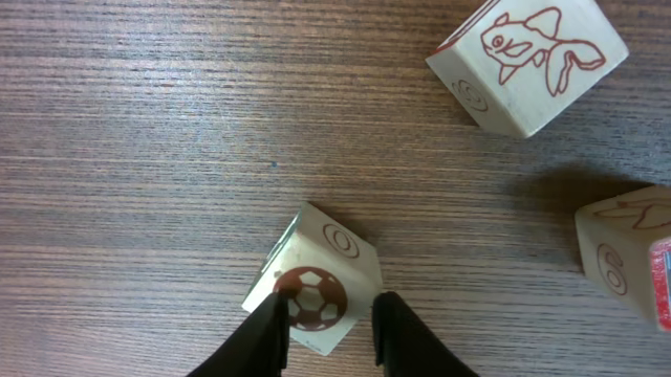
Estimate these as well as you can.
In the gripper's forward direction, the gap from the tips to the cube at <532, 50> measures 1.5cm.
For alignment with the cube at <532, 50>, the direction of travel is right.
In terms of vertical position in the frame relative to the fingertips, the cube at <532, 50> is further up.
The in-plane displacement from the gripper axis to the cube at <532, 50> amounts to 4.7cm right and 6.6cm up.
